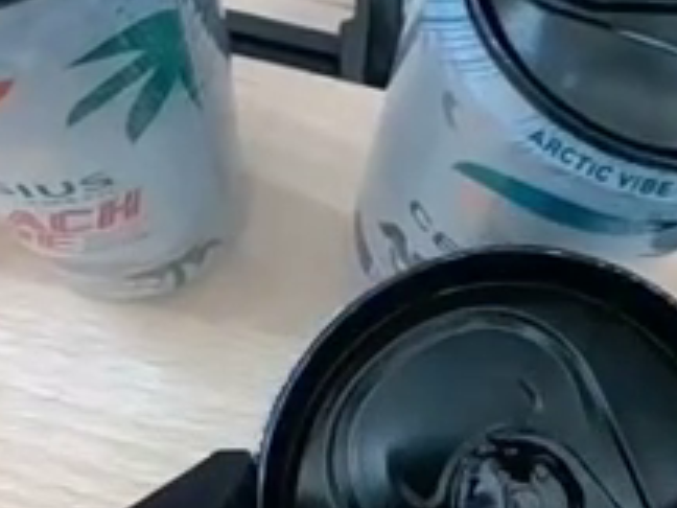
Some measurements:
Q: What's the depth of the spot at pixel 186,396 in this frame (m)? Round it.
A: The camera is 0.25 m from the spot at pixel 186,396.
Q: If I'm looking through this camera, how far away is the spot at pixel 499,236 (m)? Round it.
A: Looks like 0.14 m.
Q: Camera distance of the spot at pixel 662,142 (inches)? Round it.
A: 4 in, roughly.
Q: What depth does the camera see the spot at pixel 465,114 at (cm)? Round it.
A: Somewhere near 12 cm.
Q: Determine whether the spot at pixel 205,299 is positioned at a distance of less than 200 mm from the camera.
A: no
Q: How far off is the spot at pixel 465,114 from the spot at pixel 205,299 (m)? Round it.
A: It's about 0.15 m.
